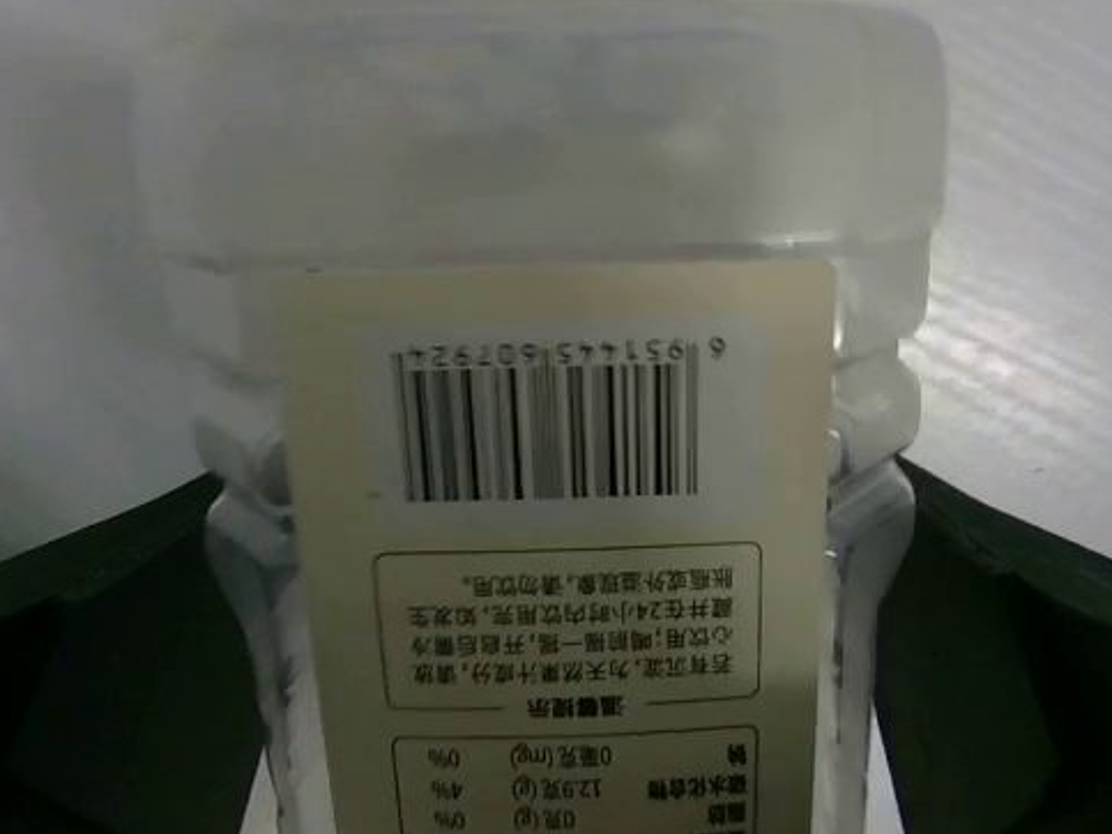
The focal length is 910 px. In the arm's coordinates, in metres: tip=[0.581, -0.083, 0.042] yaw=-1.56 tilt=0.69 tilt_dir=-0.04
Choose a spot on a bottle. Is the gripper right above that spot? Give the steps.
Bottle: at (556, 478)
Spot straight below the gripper: (568, 451)
Error right in the picture ≈ -0.001 m
Error up in the picture ≈ 0.018 m, ignoring height (the point only appears below the landing spot because of the viewpoint)
Picture right, in the arm's axes = (cos(yaw), sin(yaw)) = (cos(-1.56), sin(-1.56)) = (0.011, -1.000)
Picture up, in the arm's axes = (-sin(yaw), cos(yaw)) = (1.000, 0.011)
Move = error right * picture right + error up * picture up = -0.001 * (0.011, -1.000) + 0.018 * (1.000, 0.011) = (0.018, 0.001) m
Target = tip + move = (0.581, -0.083) + (0.018, 0.001) = (0.599, -0.082) m
Distance to move = sqrt(0.018^2 + 0.001^2) = 0.018 m
Lined up (within 0.02 m)? 0.018 < 0.02, so yes
